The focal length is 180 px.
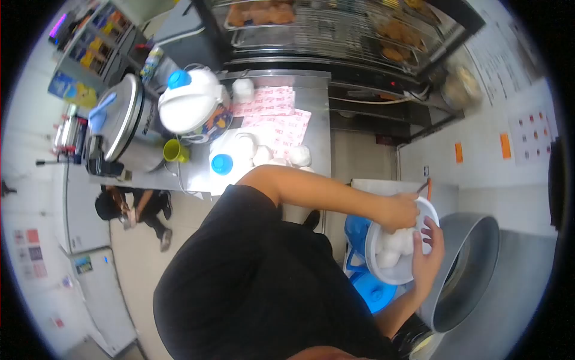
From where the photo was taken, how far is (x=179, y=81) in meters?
0.492

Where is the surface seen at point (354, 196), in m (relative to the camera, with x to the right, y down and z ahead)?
(0.137, 0.025, 0.327)

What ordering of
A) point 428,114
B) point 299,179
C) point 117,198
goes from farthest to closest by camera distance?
point 428,114 > point 117,198 > point 299,179

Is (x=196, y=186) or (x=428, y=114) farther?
(x=428, y=114)

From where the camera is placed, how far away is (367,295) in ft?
2.014

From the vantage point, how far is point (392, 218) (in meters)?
0.323

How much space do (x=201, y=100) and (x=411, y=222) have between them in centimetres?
68.9

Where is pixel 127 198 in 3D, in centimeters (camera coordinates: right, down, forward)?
(-145.1, 14.1, 128.5)

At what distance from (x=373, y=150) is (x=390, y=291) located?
1305 millimetres

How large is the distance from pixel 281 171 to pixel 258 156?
38.5cm

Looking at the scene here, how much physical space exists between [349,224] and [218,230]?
0.592 m

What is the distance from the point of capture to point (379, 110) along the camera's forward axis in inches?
51.06

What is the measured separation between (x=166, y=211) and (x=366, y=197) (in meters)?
1.943

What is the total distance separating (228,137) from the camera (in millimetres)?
732

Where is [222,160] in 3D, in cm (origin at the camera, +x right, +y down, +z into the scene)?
(-23.2, -9.1, 69.5)

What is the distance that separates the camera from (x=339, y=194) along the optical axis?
0.325 meters

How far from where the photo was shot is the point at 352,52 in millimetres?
615

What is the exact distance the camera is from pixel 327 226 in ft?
4.798

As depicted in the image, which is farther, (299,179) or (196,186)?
(196,186)

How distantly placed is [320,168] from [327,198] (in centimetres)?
40.8

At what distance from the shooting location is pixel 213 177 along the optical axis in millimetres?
743

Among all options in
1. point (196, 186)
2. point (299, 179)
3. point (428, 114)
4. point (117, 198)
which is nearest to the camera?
point (299, 179)
